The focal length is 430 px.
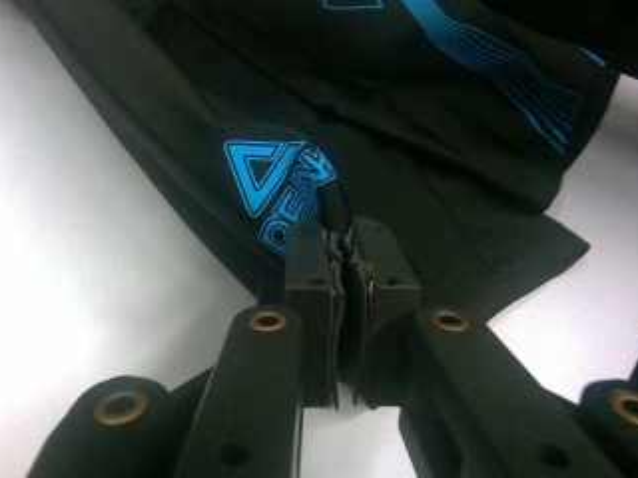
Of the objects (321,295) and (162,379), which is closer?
(321,295)

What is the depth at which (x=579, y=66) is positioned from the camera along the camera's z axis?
27.3 centimetres

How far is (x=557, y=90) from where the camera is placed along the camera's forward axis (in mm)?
255

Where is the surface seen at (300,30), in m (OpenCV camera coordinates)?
(-0.012, -0.123, 0.256)

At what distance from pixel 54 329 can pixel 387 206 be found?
0.489ft

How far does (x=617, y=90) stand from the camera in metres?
0.278

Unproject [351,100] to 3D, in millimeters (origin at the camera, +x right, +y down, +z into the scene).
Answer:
(16, -71, 223)

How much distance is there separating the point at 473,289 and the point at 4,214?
0.206 m

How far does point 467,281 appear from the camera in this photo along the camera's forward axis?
191 millimetres

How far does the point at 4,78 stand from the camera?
21.6 centimetres

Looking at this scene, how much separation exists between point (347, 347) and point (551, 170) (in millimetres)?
173

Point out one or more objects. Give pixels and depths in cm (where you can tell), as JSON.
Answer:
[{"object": "blue triangle logo", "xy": [262, 172]}, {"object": "black garment", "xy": [429, 128], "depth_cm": 21.8}]

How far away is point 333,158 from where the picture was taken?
0.694 feet

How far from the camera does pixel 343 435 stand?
15.8cm

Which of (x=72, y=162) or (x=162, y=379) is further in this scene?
(x=72, y=162)

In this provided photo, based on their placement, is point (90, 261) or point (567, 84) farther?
point (567, 84)

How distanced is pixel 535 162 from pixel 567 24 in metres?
0.062

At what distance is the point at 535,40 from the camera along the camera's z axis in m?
0.274
